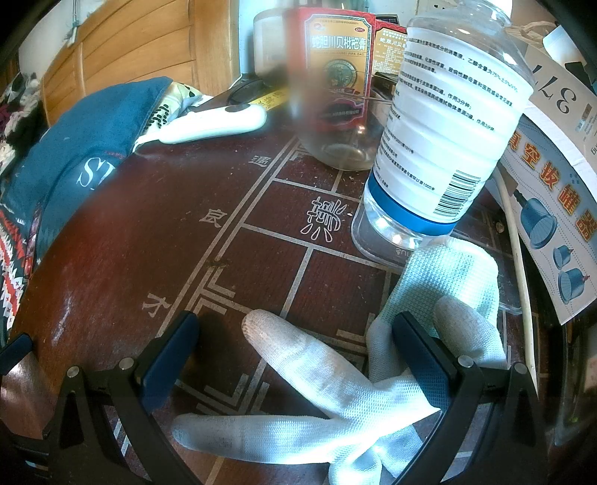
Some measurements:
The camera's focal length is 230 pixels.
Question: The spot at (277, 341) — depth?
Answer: about 9.1 cm

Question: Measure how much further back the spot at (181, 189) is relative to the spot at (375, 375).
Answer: about 8.1 cm

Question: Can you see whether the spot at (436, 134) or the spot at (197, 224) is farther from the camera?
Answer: the spot at (197, 224)

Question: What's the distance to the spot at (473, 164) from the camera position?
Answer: about 7.3 cm

